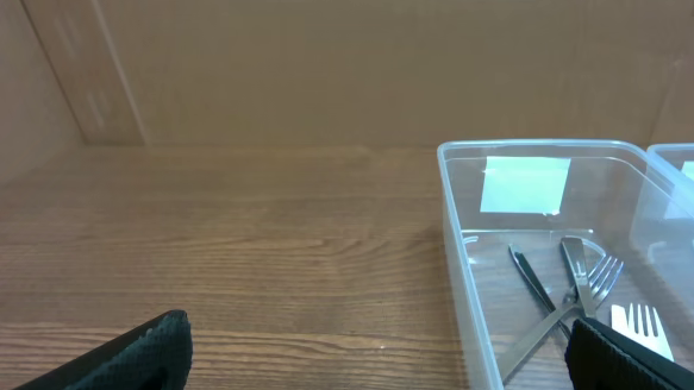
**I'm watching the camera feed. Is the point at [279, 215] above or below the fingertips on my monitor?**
Above.

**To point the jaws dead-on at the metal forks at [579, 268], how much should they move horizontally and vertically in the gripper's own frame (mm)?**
181 mm right, 145 mm down.

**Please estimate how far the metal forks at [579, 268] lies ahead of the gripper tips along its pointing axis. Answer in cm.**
21.8 cm.

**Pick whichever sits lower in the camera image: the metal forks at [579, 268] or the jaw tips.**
The jaw tips.

